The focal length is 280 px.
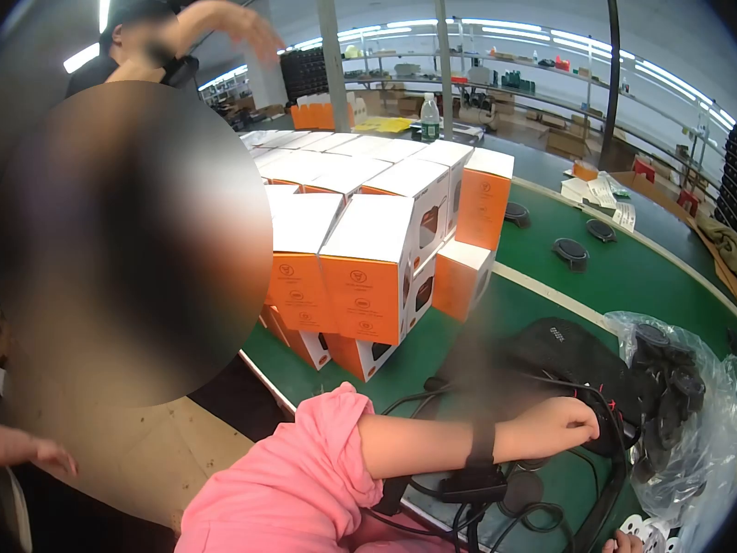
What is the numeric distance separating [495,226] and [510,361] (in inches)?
6.88

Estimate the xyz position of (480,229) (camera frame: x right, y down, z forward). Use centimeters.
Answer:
(14.7, -6.2, 35.0)

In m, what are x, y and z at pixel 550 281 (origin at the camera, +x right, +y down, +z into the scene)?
(0.352, 0.007, 0.466)

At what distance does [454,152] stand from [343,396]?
0.344 metres

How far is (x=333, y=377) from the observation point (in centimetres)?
38.3

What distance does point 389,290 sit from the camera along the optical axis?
0.727 ft

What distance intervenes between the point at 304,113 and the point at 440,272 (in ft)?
4.518

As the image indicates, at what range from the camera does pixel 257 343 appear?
43.8cm

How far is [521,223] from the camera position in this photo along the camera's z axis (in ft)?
1.990

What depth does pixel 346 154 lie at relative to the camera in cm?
37.7

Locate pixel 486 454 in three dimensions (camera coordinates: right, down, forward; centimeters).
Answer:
(11.6, 17.1, 21.8)

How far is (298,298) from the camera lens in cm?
25.8

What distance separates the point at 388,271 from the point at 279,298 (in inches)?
4.52

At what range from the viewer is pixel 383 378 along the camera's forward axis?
391 mm

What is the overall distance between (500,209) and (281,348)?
381 mm

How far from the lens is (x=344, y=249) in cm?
21.6

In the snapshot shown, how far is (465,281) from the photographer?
37.6 centimetres

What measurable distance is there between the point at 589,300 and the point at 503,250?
0.213 metres
